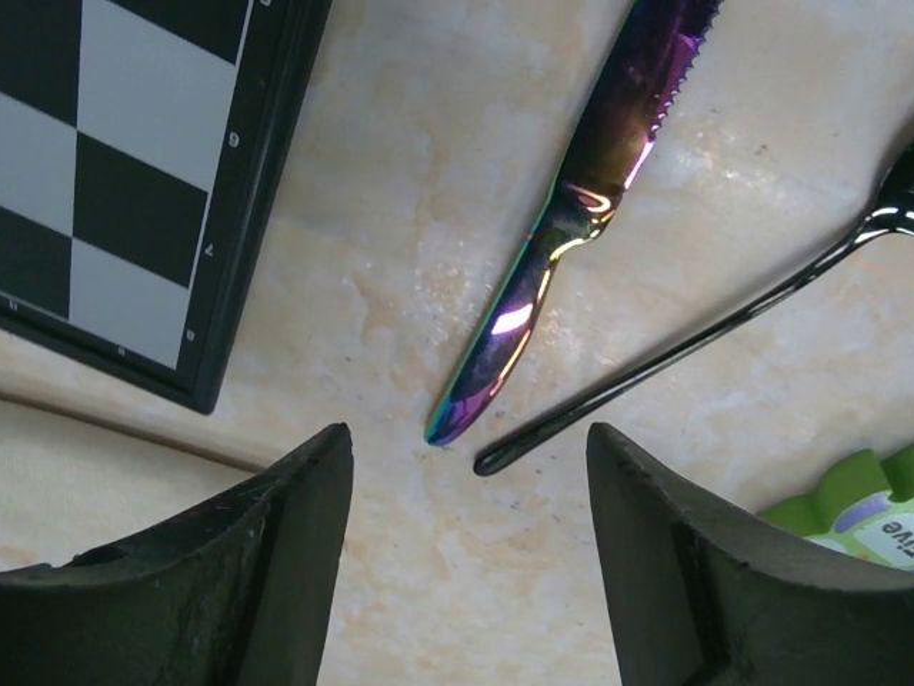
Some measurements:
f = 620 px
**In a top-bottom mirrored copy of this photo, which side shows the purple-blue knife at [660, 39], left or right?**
right

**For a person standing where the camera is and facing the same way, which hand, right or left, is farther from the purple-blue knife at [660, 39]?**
left

